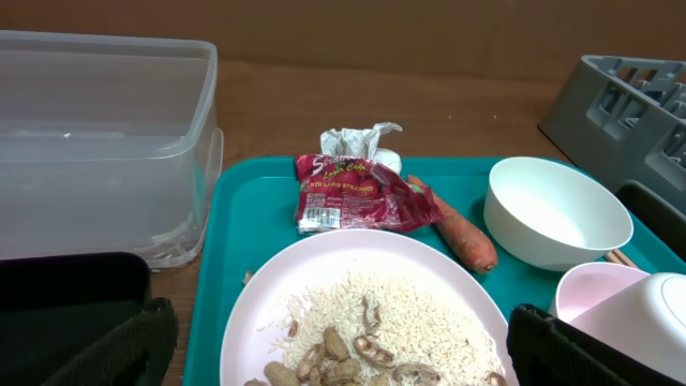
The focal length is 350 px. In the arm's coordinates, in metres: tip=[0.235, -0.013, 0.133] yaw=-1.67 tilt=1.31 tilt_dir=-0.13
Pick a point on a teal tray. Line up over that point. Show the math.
Teal tray: at (251, 231)
Where the gripper would land: below the image
Gap right in the image ~ -0.063 m
Gap up in the image ~ 0.155 m
Image right, in the arm's axes = (cos(yaw), sin(yaw)) = (cos(-1.67), sin(-1.67)) = (-0.099, -0.995)
Image up, in the arm's axes = (-sin(yaw), cos(yaw)) = (0.995, -0.099)
Move = gap right * image right + gap up * image up = -0.063 * (-0.099, -0.995) + 0.155 * (0.995, -0.099) = (0.160, 0.047) m
New position = tip + move = (0.235, -0.013) + (0.160, 0.047) = (0.395, 0.034) m
Length of the move = sqrt(0.160**2 + 0.047**2) = 0.167 m
Lined up before moving (within 0.02 m)? 0.167 >= 0.02, so no
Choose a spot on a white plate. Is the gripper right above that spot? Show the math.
White plate: at (332, 253)
Where the gripper would land: below the image
Gap right in the image ~ 0.007 m
Gap up in the image ~ 0.124 m
Image right, in the arm's axes = (cos(yaw), sin(yaw)) = (cos(-1.67), sin(-1.67)) = (-0.099, -0.995)
Image up, in the arm's axes = (-sin(yaw), cos(yaw)) = (0.995, -0.099)
Move = gap right * image right + gap up * image up = 0.007 * (-0.099, -0.995) + 0.124 * (0.995, -0.099) = (0.123, -0.019) m
New position = tip + move = (0.235, -0.013) + (0.123, -0.019) = (0.358, -0.032) m
Length of the move = sqrt(0.123**2 + (-0.019)**2) = 0.124 m
Lined up (within 0.02 m)? 0.124 >= 0.02, so no
